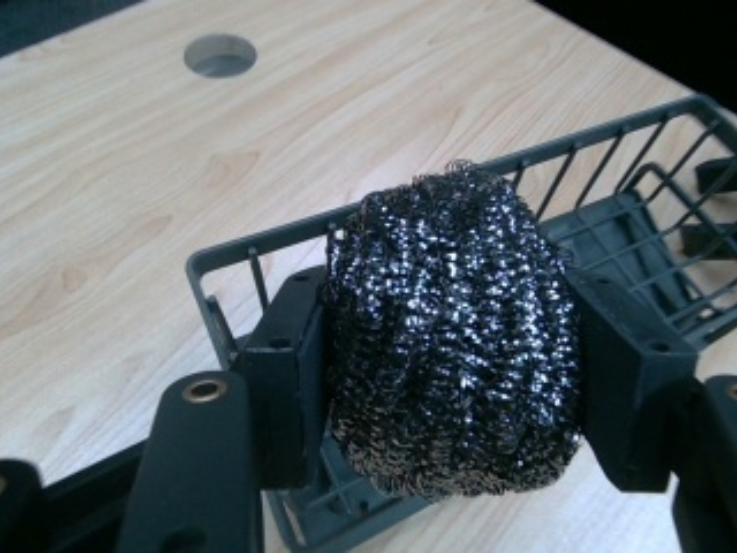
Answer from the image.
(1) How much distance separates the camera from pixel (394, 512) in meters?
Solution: 0.202 meters
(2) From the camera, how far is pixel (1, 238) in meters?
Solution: 0.272 meters
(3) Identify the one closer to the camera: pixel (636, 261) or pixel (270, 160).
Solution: pixel (636, 261)
